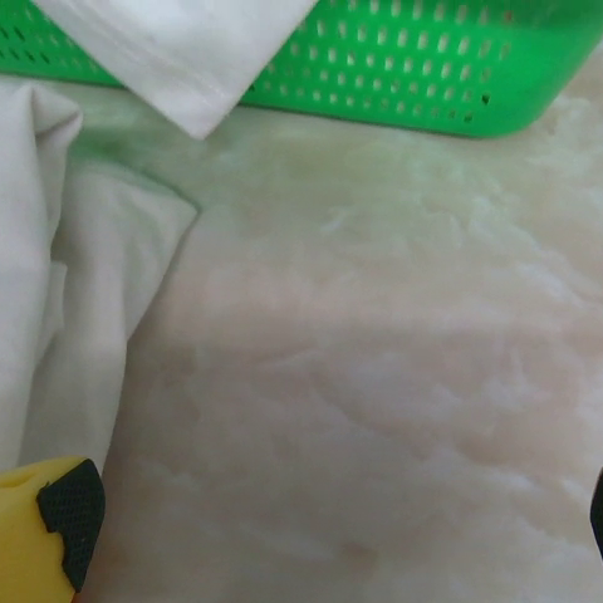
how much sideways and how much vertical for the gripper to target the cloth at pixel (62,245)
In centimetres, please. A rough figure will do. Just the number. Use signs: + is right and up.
(-9, +2)
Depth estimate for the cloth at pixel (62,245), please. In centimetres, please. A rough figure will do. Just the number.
15
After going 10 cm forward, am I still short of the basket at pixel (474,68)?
yep
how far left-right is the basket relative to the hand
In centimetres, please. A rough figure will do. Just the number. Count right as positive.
+5
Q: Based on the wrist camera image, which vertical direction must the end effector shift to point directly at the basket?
up
